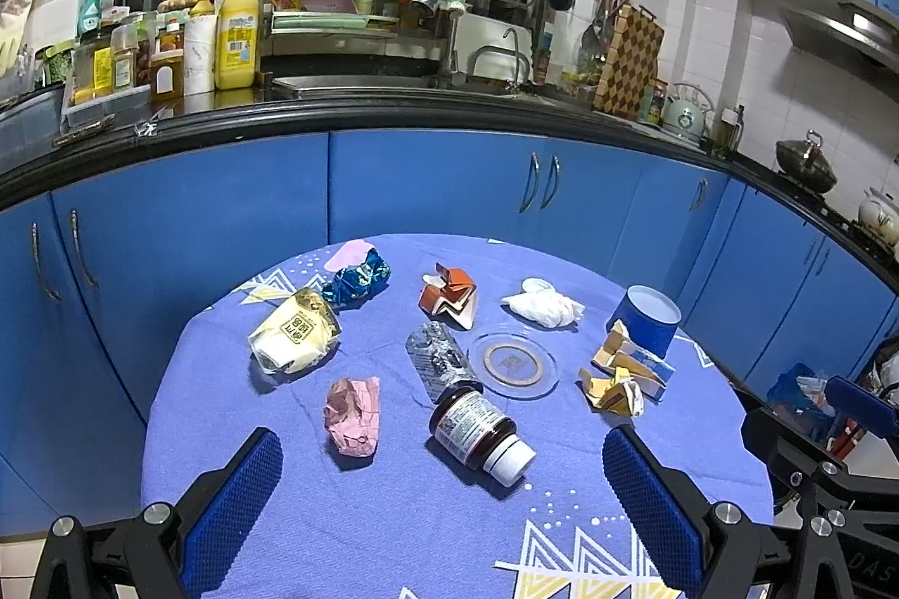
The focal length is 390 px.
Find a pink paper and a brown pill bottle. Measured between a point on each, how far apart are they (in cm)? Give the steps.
Pink paper: at (349, 411), depth ≈ 25.0 cm
Brown pill bottle: at (469, 426), depth ≈ 24.0 cm
Offset in the image plane ≈ 7.8 cm
Depth offset = 25.0 − 24.0 = 1.0 cm
Distance = √(offset in the image plane² + depth offset²) = √(7.8² + 1.0²) = 7.9 cm
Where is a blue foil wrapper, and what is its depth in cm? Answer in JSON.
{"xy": [353, 283], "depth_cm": 37.2}
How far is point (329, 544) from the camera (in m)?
0.200
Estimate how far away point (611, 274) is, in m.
0.997
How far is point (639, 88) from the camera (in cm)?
114.3
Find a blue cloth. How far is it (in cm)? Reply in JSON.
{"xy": [367, 566], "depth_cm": 19.3}
